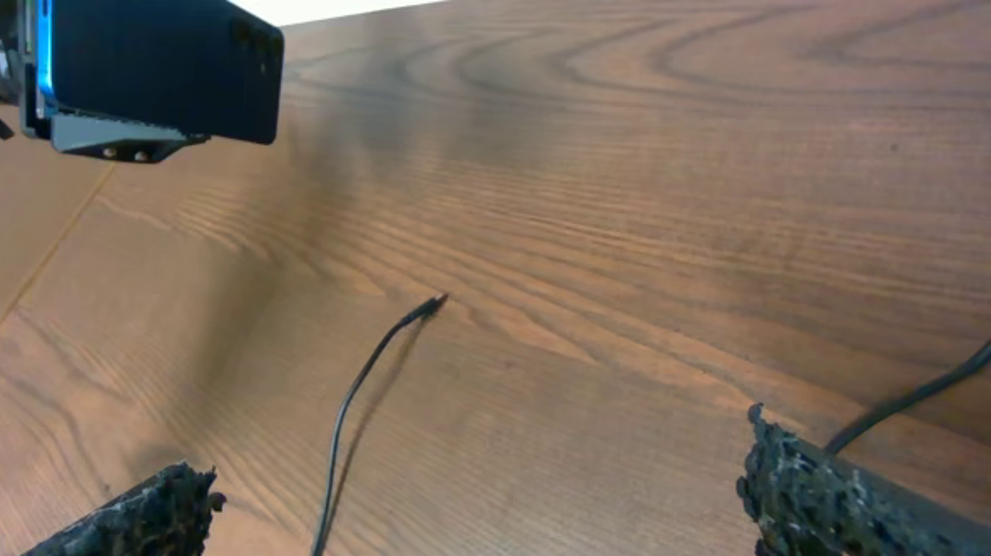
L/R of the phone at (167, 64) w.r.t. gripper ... Left
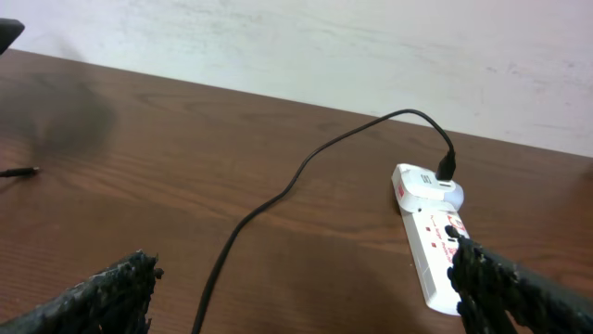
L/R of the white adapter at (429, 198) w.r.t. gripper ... Right
